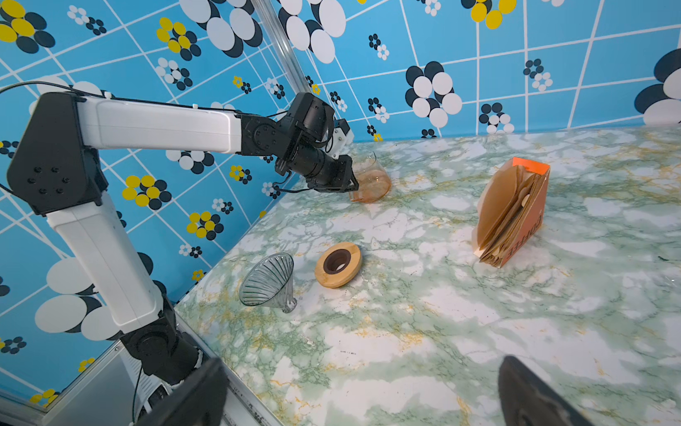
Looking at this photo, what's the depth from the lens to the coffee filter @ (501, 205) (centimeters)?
Seen from the camera, the coffee filter @ (501, 205) lies at a depth of 40.0 cm.
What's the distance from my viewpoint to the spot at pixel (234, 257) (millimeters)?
Along the camera's viewing axis, the spot at pixel (234, 257) is 786 mm out.
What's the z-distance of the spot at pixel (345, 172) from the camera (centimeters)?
From where the picture was taken, the spot at pixel (345, 172) is about 55.5 cm away.
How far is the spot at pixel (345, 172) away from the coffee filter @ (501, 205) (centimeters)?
The segment joining the spot at pixel (345, 172) and the coffee filter @ (501, 205) has a length of 28.3 cm.
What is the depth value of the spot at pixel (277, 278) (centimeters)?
Looking through the camera, the spot at pixel (277, 278) is about 54.6 cm away.
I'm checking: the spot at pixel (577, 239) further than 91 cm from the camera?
no
